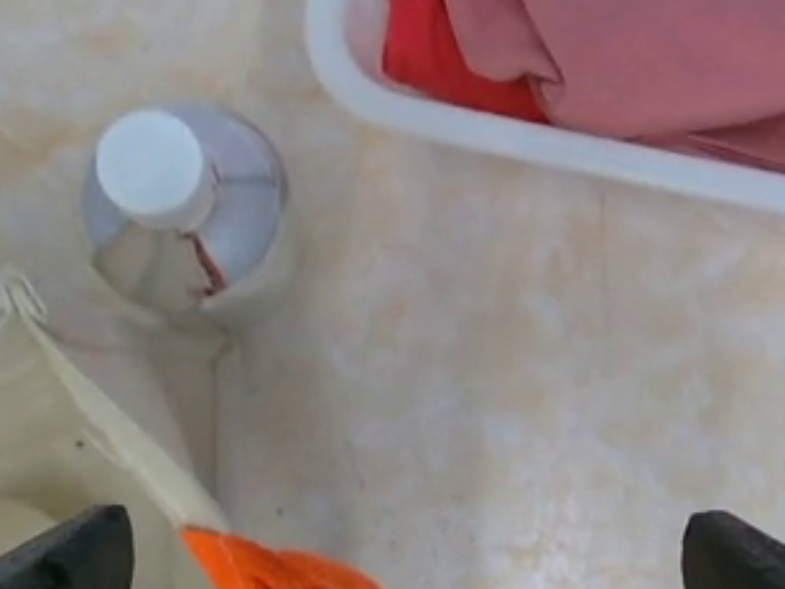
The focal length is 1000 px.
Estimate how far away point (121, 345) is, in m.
0.441
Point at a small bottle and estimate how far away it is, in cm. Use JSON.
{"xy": [187, 179], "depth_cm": 28.3}
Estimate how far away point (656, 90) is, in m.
0.362
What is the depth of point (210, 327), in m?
0.413
